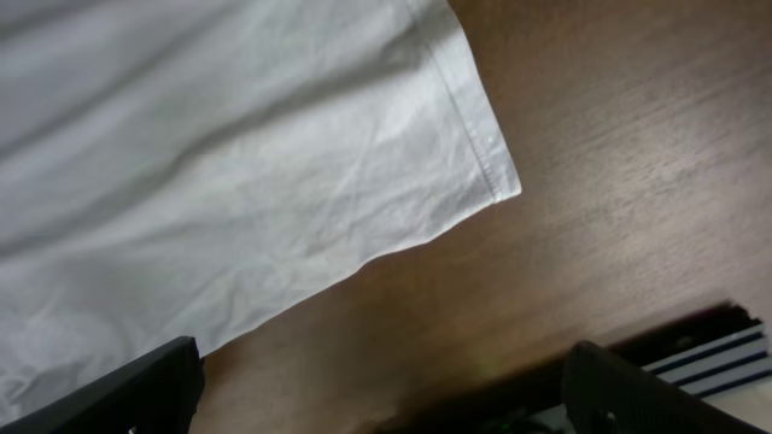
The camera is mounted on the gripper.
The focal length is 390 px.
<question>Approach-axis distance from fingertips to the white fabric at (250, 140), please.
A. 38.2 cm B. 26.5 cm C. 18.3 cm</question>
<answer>C.</answer>
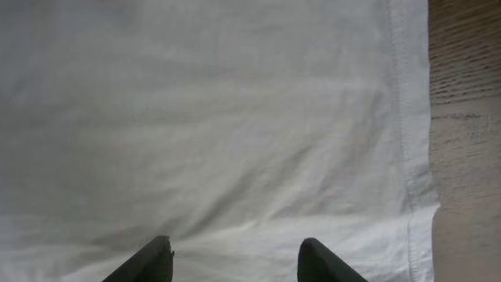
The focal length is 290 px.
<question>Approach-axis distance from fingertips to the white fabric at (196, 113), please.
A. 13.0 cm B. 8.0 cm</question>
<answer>A.</answer>
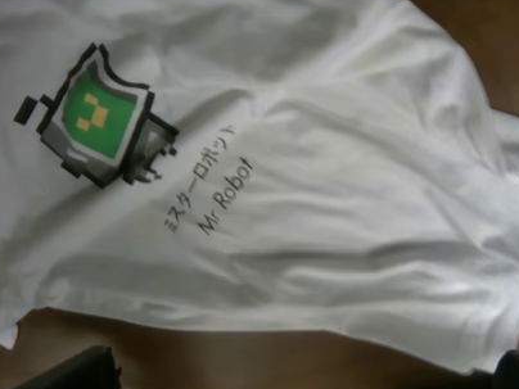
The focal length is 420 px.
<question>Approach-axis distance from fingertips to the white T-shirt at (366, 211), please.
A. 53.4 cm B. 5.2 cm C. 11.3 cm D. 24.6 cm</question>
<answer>D.</answer>
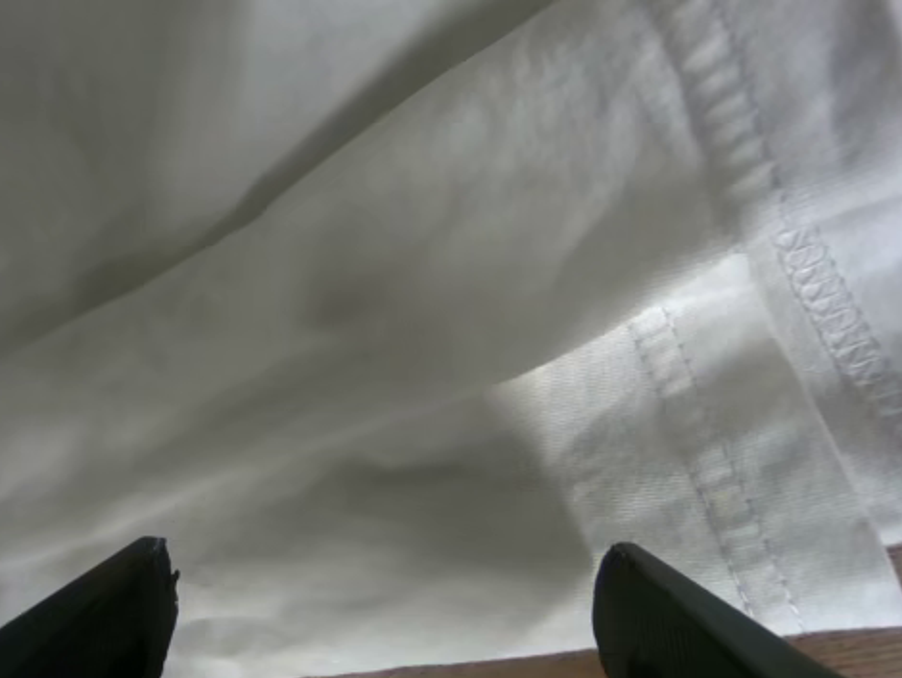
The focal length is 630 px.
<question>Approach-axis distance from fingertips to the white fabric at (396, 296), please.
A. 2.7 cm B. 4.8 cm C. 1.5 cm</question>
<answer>B.</answer>
